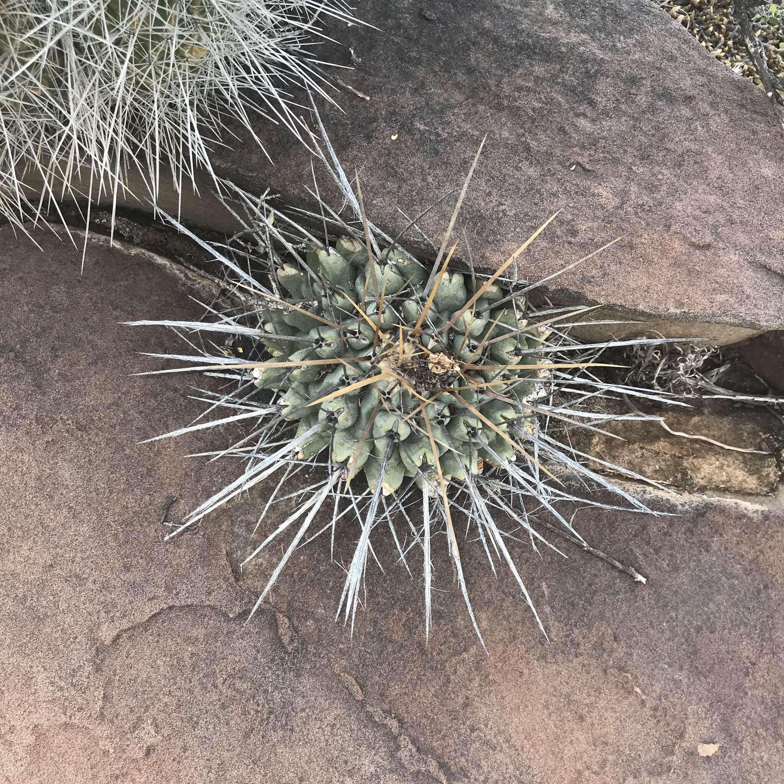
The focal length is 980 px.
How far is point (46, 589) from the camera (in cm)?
45.7
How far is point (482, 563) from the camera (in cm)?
48.3
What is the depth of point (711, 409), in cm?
53.2
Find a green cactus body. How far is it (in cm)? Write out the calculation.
Position in the image: (404, 365)
Opposite edges: (263, 311), (529, 426)
Apparent span = sqrt((529 - 263)^2 + (426 - 311)^2) = 290 px
Physical span: about 12.0 cm
Distance = focal length * physical span / apparent span = 980 * 12.0 / 290 = 40.6 cm
